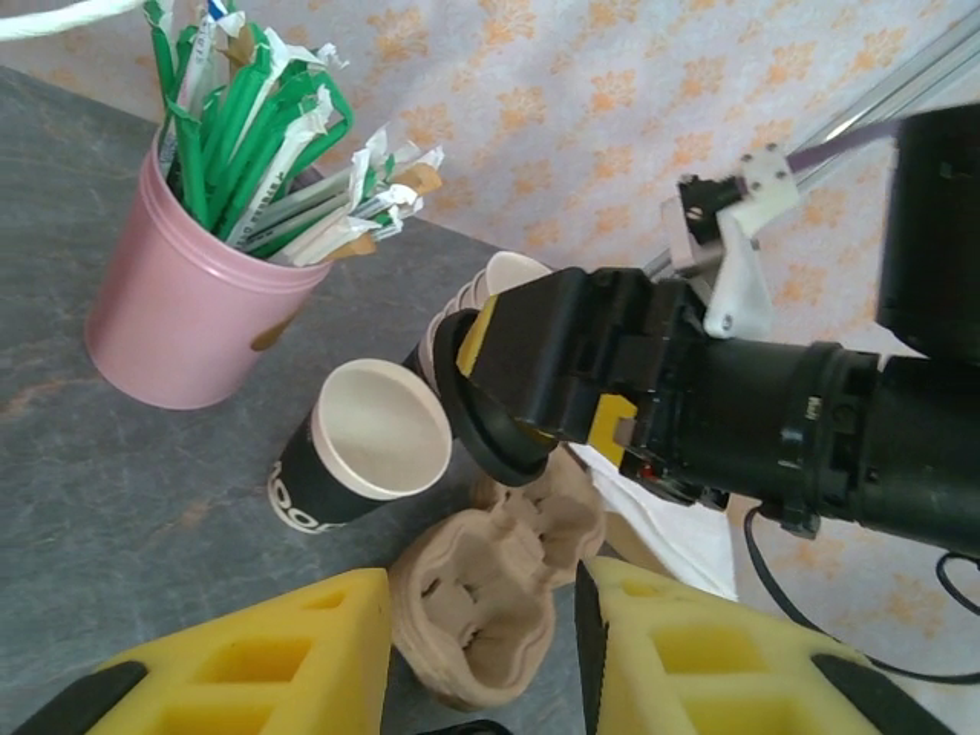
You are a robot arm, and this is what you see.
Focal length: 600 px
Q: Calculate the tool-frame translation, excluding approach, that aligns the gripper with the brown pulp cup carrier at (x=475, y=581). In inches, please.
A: Left: 0.4 in, down: 9.6 in.
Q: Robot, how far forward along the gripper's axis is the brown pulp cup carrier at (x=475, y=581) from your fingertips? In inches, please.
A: About 9.6 in.
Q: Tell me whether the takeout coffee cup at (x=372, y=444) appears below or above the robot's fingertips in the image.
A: Above.
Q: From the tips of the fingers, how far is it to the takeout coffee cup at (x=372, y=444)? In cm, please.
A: About 26.1 cm.
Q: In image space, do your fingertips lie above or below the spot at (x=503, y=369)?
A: Below.
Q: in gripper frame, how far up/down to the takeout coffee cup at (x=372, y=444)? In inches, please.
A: Down: 4.7 in.
